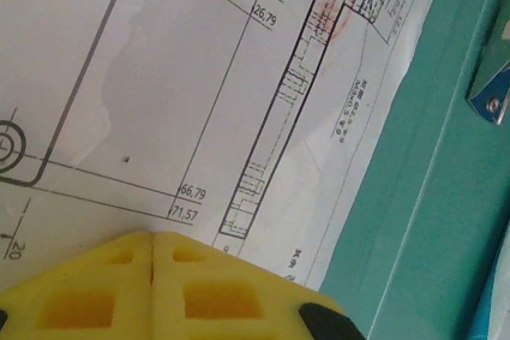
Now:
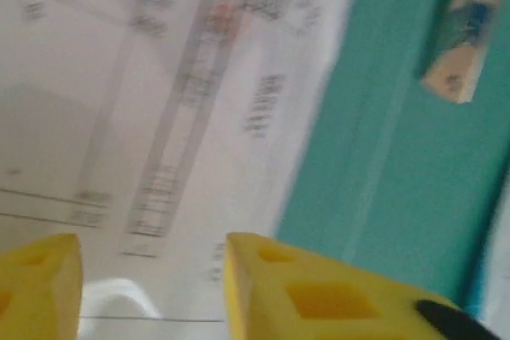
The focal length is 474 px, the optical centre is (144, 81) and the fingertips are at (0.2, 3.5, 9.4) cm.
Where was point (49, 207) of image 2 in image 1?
[152, 200]
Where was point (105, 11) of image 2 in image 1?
out of view
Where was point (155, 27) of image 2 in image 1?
[268, 17]
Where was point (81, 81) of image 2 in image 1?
[197, 67]
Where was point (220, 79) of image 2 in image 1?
[313, 79]
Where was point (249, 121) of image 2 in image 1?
[333, 125]
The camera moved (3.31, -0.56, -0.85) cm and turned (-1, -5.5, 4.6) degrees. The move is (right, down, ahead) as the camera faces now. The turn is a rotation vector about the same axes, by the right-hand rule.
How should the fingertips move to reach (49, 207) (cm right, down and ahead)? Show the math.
In image 1: (152, 200)
Lens distortion: small
Corrected for the turn = (152, 200) rotated by (1, 5.5, -4.6) degrees = (207, 189)
Disparity in x = 207 - 49 = 158 px
Pixels from centre = 207 - 144 = 63 px
Depth = (focal length * move right - pixels from centre * move ahead) / disparity = (474 * 3.31 - 63 * (-0.85)) / 158 = (1568.94 - (-53.55)) / 158 = 1622.49 / 158 = 10.3 cm
Right of the camera = (x - centre x) * depth / focal length = (49 - 144) * 10.3 / 474 = -2.1 cm
Down from the camera = (y - centre y) * depth / focal length = (207 - 81) * 10.3 / 474 = 2.7 cm
Offset = (right, down, depth) - fingertips = (-2.1, 2.7, 10.3) - (0.2, 3.5, 9.4) = (-2.3, -0.8, 0.9) cm
Between the fingers? maybe
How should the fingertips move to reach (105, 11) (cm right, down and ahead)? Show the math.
In image 1: out of view, so can't triangulate
Estimated depth: about 10.0 cm
Right of the camera = (x - centre x) * depth / focal length = (105 - 144) * 10.0 / 474 = -0.8 cm
Down from the camera = (y - centre y) * depth / focal length = (11 - 81) * 10.0 / 474 = -1.5 cm
Offset = (right, down, depth) - fingertips = (-0.8, -1.5, 10.0) - (0.2, 3.5, 9.4) = (-1.0, -5.0, 0.6) cm
Between the fingers? no
